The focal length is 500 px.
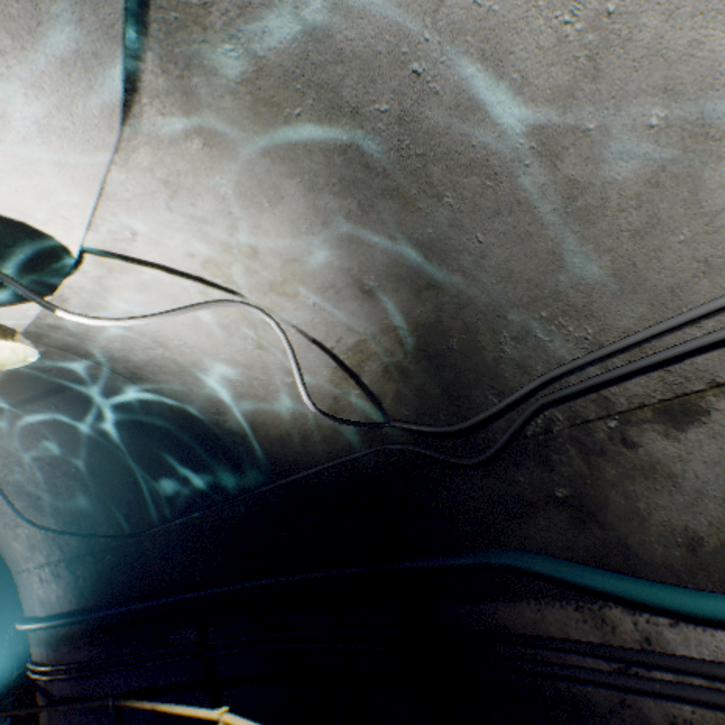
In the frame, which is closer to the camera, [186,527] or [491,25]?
[491,25]

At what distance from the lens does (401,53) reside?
5.66ft

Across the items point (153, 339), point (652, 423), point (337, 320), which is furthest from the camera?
point (153, 339)

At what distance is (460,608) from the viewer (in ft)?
10.3

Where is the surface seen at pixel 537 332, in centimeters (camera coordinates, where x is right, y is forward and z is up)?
(84, 230, 14)

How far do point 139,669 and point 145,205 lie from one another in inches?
191

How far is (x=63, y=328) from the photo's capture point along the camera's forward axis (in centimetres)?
379

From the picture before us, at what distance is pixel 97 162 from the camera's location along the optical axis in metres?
2.24

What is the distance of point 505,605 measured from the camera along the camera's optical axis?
2858 mm

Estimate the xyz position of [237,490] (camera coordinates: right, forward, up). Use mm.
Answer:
(-1124, 4723, -1196)

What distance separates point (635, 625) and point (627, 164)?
2083 millimetres

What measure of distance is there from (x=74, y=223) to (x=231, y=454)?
2477mm

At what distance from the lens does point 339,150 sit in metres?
2.16

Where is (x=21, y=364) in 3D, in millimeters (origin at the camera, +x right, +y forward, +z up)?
(-1756, 2809, -18)

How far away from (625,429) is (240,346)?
2572 millimetres

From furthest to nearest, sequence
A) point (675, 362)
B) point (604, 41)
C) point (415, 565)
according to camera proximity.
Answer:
point (415, 565), point (675, 362), point (604, 41)

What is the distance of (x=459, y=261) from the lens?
2344 millimetres

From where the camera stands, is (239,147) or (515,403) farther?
(515,403)

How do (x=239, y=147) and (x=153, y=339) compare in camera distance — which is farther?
(x=153, y=339)

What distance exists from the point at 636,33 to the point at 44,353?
4.29 metres

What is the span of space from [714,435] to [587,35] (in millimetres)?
1479

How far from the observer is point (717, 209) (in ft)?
4.99

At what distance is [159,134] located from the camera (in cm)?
225
